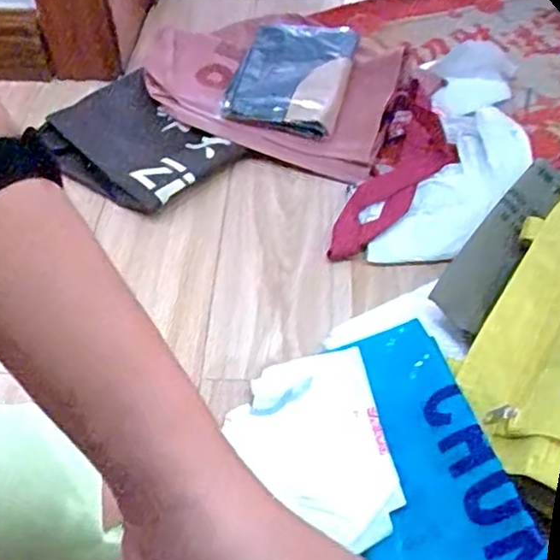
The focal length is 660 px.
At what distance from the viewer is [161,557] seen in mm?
211

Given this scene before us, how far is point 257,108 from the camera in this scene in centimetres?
70.8

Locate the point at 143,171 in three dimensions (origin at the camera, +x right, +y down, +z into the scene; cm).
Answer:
(-13.5, -10.7, 64.4)

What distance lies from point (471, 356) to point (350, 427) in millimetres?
107

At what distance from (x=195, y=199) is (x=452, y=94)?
0.342 meters

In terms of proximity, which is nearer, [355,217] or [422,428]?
[422,428]

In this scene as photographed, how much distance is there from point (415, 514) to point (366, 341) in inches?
5.17

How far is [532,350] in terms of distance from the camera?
0.457 m

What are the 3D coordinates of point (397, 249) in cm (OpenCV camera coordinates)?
(10.9, -2.8, 60.5)

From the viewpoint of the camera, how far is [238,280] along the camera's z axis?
2.003 feet

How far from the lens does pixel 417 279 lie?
0.598 metres

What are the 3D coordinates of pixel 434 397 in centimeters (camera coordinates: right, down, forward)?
(10.8, 8.2, 45.9)

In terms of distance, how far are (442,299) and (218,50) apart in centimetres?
44.0

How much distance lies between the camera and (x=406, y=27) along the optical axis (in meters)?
0.918

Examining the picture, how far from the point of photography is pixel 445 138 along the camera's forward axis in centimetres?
70.2

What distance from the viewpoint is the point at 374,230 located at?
0.618m

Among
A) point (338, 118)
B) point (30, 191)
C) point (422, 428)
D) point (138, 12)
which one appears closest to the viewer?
point (30, 191)

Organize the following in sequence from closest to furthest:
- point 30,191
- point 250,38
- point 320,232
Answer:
point 30,191 → point 320,232 → point 250,38

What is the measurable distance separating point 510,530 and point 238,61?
0.581 metres

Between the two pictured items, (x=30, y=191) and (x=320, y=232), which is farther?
(x=320, y=232)

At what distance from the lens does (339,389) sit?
477 millimetres

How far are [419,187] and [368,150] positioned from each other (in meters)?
0.074

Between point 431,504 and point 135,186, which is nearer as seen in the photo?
point 431,504
